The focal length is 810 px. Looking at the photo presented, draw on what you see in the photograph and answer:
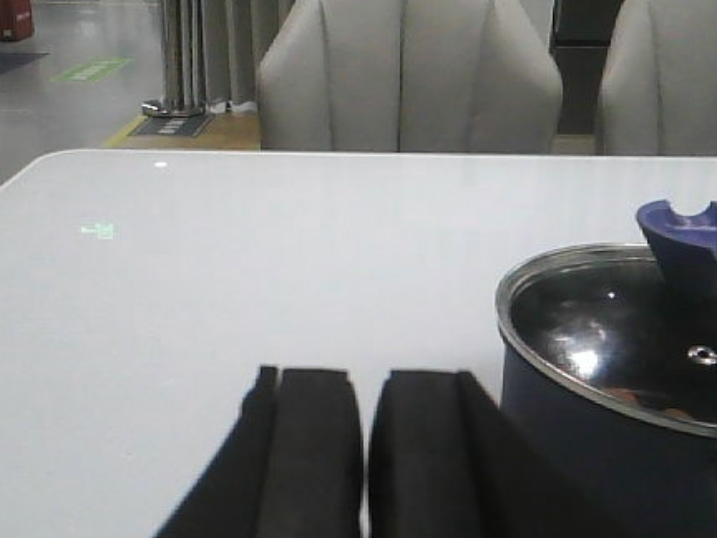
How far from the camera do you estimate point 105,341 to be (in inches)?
20.55

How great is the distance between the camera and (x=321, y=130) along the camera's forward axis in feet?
4.285

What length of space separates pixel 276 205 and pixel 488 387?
338mm

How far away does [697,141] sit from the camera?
1318 mm

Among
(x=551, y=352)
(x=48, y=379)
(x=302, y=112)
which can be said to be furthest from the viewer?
(x=302, y=112)

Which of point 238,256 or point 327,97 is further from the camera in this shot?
point 327,97

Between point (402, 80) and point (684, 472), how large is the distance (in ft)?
3.682

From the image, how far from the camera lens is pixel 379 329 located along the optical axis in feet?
1.773

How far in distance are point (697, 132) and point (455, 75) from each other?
0.405m

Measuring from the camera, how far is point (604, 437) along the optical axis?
1.022ft

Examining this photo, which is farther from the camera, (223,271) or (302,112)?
(302,112)

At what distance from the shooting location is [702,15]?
1287 millimetres

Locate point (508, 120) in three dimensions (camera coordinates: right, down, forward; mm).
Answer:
(238, -236, 1278)

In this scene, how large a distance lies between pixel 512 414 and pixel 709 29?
113.5cm

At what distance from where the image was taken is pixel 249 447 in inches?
3.55

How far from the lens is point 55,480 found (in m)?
0.401

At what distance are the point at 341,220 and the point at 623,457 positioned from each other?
17.37 inches

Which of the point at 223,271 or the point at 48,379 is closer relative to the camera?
the point at 48,379

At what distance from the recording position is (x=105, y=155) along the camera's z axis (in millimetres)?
879

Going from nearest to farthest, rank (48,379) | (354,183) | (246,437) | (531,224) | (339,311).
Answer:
(246,437) → (48,379) → (339,311) → (531,224) → (354,183)

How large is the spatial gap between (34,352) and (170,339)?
80 millimetres

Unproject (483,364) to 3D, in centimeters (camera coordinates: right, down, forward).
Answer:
(7.7, 5.8, 50.1)

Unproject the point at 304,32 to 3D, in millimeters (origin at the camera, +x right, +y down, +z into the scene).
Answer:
(-85, -372, 1266)
